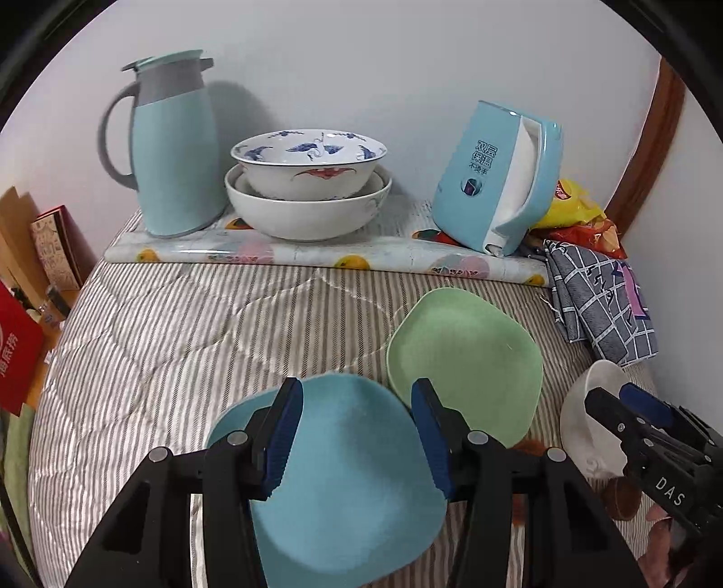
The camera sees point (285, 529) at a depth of 5.5 in.
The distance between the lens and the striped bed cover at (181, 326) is 9.1 in.
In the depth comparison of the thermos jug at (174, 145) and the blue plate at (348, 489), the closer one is the blue plate.
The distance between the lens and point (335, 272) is 11.6 in.
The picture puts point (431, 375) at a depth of 9.3 in.
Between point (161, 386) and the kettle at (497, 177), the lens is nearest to point (161, 386).
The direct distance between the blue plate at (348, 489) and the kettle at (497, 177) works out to 13.6 in.
